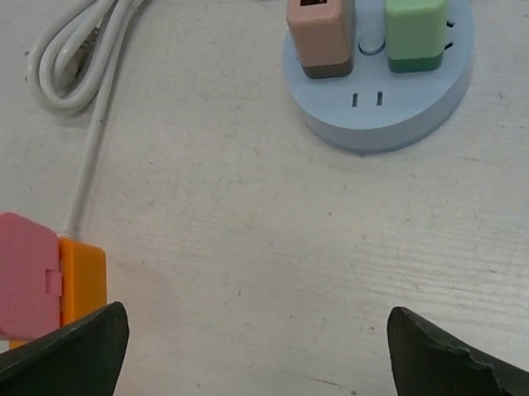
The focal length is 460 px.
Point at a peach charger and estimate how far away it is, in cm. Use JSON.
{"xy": [320, 25], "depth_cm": 20.6}
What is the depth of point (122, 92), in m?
0.33
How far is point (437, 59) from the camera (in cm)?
22.0
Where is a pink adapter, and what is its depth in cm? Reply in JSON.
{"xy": [7, 274], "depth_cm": 22.9}
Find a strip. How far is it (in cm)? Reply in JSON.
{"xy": [86, 281], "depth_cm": 28.4}
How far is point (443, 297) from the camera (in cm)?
23.5
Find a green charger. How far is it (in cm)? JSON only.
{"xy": [416, 19], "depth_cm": 19.4}
